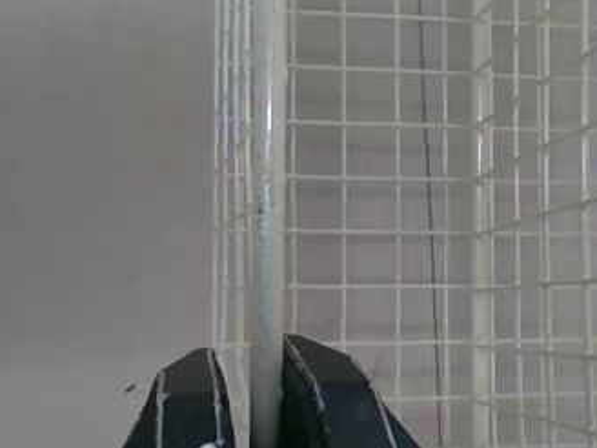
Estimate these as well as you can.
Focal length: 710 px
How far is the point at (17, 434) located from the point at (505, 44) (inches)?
~6.7 inches
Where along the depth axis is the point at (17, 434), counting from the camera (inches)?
~6.4 inches
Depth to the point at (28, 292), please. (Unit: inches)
~6.6 inches
